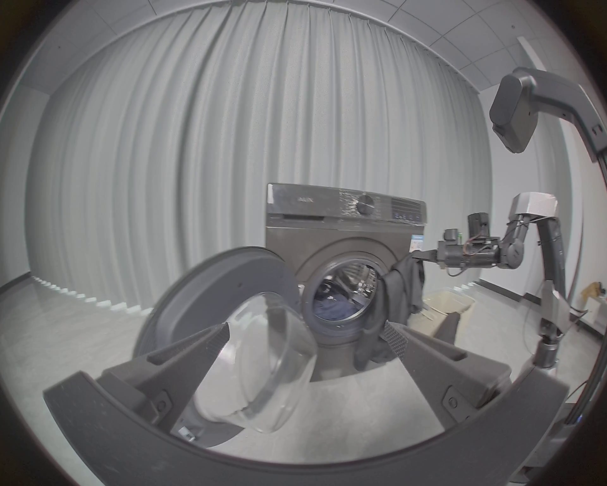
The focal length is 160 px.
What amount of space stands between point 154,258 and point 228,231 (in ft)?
1.789

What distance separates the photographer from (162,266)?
842 millimetres

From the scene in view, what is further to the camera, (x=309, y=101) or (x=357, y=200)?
(x=309, y=101)

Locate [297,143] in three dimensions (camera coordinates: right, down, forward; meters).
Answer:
(-0.037, -0.600, 0.899)

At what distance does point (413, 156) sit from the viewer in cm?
104.8

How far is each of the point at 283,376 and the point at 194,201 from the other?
964 mm

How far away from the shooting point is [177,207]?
82.2 cm

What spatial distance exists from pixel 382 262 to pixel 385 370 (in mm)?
632

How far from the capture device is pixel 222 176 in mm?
852

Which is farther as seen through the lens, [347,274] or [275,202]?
[347,274]

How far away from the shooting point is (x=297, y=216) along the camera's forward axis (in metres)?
0.466

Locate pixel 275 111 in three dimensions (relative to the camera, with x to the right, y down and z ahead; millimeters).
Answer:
(-168, -804, 836)

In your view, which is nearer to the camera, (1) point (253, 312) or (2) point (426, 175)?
(1) point (253, 312)

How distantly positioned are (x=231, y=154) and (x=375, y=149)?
0.944 m

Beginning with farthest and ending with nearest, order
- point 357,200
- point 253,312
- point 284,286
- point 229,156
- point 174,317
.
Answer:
point 229,156 → point 357,200 → point 284,286 → point 253,312 → point 174,317

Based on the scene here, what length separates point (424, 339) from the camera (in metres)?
0.061

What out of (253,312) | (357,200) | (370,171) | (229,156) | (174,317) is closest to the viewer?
(174,317)

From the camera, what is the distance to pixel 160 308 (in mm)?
144

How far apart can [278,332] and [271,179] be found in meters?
0.818

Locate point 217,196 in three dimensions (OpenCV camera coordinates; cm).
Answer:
(-49.5, -26.4, 86.8)

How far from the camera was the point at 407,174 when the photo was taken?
107.0 cm

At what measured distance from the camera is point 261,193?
3.009 feet

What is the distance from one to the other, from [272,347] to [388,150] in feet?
4.353
